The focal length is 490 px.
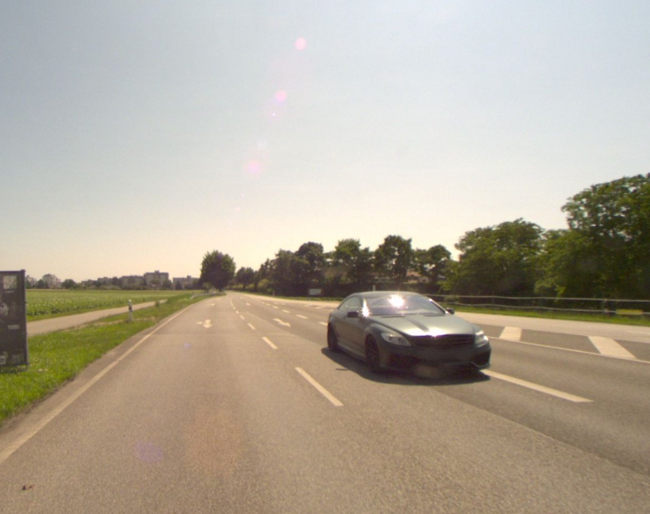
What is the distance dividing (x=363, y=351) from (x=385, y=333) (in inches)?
21.6

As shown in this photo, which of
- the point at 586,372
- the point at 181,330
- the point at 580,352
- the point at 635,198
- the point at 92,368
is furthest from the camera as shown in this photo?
the point at 635,198

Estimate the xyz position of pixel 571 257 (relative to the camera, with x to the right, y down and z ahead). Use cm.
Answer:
(2512, 34, 6129)

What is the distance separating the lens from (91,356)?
10.4 metres

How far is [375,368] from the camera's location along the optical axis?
10.2m

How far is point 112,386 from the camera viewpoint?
761cm

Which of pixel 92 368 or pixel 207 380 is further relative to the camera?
pixel 92 368

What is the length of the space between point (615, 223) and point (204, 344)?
5483 centimetres

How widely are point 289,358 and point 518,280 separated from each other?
79654 millimetres

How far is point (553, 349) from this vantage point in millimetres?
13423

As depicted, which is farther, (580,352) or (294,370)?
(580,352)

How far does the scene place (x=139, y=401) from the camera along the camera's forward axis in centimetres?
675

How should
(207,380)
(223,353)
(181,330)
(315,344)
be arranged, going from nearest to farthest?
(207,380) < (223,353) < (315,344) < (181,330)

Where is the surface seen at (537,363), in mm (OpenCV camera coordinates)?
(4049, 2209, 11113)

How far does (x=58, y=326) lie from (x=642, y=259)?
57430 mm

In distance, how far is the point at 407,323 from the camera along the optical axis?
1032cm

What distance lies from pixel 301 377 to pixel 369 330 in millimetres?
1720

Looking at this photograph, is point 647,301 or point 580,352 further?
point 647,301

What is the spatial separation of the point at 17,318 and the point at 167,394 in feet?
10.5

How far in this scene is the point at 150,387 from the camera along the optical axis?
771cm

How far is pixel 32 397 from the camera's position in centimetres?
622

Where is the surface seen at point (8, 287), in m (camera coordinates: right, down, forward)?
(-5.64, 0.50, 7.56)

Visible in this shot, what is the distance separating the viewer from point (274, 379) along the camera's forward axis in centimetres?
871
